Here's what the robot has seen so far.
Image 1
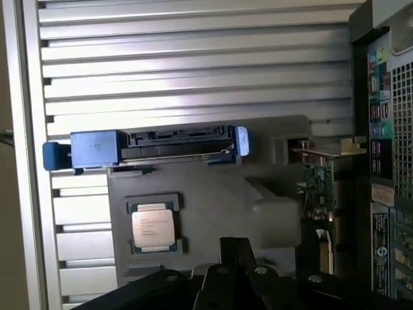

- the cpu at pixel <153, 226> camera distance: 0.31 meters
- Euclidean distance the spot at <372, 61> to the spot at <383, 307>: 0.27 meters
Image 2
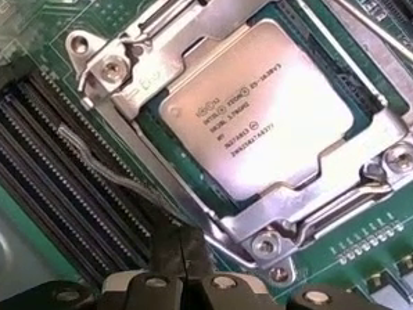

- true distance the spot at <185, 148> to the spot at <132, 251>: 0.04 meters
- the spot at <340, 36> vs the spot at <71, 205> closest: the spot at <340, 36>
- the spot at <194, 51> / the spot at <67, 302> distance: 0.08 meters
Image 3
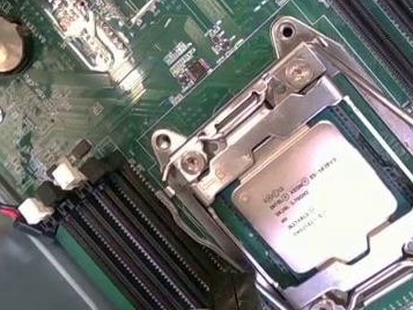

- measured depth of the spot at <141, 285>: 0.18 meters
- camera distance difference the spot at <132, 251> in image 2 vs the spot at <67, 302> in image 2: 0.08 meters
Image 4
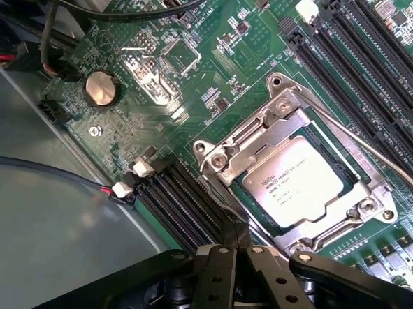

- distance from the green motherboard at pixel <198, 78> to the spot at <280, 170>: 0.07 meters
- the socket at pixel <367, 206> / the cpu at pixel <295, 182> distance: 0.04 meters
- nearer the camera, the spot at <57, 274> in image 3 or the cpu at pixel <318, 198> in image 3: the cpu at pixel <318, 198> in image 3
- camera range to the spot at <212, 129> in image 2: 0.16 meters
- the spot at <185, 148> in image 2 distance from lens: 0.16 meters
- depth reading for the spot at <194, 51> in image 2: 0.15 meters
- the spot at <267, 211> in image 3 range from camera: 0.15 meters
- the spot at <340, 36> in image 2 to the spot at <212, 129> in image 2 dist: 0.04 meters
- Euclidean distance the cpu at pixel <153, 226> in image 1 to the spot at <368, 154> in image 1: 0.23 meters
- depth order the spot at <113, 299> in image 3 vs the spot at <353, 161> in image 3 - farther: the spot at <113, 299> in image 3
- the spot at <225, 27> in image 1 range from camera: 0.33 meters
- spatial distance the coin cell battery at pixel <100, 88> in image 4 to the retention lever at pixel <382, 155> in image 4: 0.15 meters
